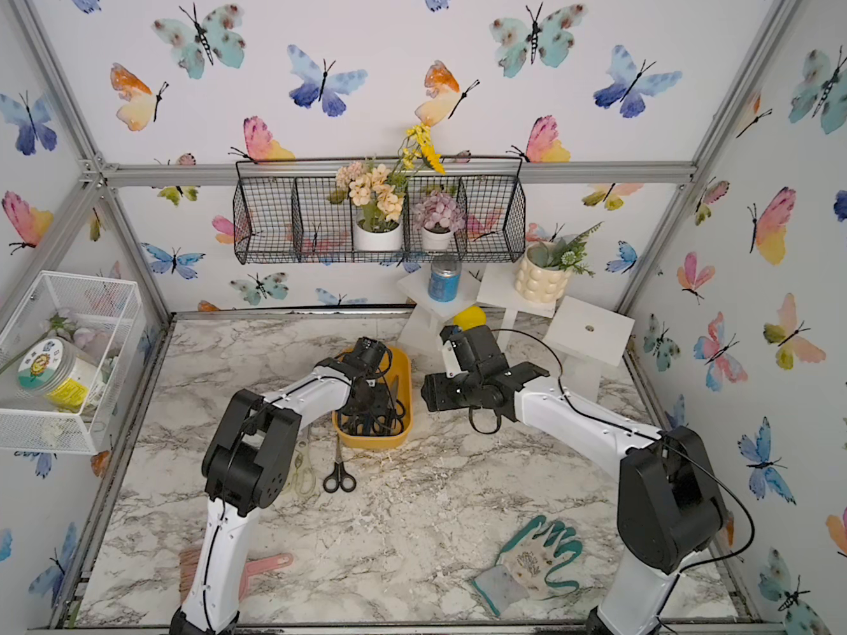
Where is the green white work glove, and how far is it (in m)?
(523, 569), 0.828 m
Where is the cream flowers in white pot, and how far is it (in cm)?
(376, 195), 82.2 cm
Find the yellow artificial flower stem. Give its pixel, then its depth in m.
(419, 144), 0.833 m
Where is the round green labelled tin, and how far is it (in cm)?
(65, 374), 64.5 cm
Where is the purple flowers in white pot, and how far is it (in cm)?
(437, 215), 89.6 cm
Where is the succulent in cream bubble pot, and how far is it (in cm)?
(545, 269), 87.5 cm
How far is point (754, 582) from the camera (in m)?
0.843
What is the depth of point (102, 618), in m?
0.798
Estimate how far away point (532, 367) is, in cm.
68.7
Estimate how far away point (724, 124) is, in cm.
86.9
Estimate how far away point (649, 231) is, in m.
1.086
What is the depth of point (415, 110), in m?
0.895
